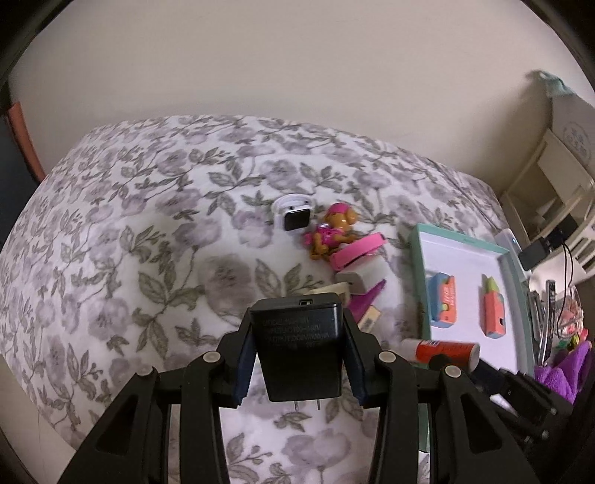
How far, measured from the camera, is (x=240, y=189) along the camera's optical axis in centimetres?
31.5

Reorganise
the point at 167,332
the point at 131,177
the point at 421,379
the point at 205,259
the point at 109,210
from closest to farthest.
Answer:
1. the point at 421,379
2. the point at 167,332
3. the point at 205,259
4. the point at 109,210
5. the point at 131,177

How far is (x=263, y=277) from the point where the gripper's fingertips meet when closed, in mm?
126

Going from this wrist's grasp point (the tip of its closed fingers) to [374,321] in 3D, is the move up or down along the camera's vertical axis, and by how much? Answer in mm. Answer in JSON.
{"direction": "down", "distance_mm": 32}

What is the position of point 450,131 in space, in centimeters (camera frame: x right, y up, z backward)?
(36.3, 29.2, -39.0)

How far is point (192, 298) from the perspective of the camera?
22.8cm

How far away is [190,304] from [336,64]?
48.8 centimetres

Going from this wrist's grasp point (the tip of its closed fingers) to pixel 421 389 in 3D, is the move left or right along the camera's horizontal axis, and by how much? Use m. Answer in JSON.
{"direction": "right", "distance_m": 0.045}

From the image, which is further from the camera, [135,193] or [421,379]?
[135,193]

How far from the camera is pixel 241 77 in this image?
0.37m

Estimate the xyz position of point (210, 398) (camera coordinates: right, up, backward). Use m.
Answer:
(-0.027, -0.045, -0.058)

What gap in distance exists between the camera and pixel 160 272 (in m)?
0.24

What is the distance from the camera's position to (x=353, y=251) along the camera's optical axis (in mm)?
233

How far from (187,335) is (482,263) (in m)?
0.44

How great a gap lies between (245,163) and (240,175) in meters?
0.03

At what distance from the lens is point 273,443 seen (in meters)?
0.16

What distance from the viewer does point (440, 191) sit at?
377 mm

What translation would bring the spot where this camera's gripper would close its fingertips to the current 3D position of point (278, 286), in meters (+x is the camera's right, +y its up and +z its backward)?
(-0.019, 0.001, -0.117)

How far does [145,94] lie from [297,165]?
0.49 meters

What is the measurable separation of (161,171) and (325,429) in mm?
437

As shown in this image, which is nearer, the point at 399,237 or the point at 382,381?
the point at 382,381

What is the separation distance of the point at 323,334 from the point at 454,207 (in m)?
0.41

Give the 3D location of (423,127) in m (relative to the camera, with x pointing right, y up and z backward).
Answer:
(0.288, 0.292, -0.402)

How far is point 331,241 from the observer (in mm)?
260

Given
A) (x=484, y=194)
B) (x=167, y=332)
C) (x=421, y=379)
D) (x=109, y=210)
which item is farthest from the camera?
(x=484, y=194)

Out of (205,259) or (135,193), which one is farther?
(135,193)

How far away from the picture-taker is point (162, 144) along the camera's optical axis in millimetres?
373
